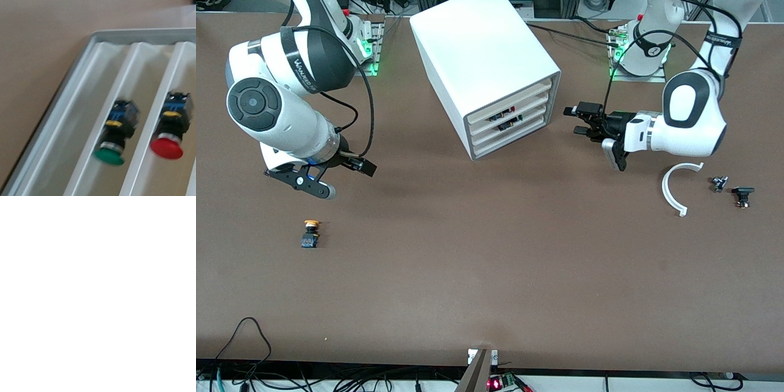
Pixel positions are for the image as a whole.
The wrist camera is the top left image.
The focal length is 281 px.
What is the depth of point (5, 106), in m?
0.321
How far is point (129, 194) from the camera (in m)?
0.279
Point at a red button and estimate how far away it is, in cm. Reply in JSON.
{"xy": [169, 131], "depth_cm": 31.6}
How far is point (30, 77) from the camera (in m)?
0.346
